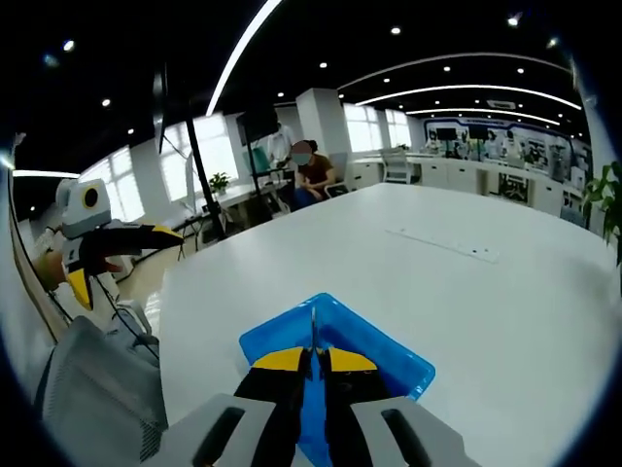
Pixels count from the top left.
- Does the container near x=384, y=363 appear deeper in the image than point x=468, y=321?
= No.
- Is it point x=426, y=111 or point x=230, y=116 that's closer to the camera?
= point x=230, y=116
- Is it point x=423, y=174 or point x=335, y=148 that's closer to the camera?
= point x=423, y=174
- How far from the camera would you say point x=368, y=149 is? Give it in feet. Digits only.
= 15.0
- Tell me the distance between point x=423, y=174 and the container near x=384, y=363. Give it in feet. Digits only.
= 8.5
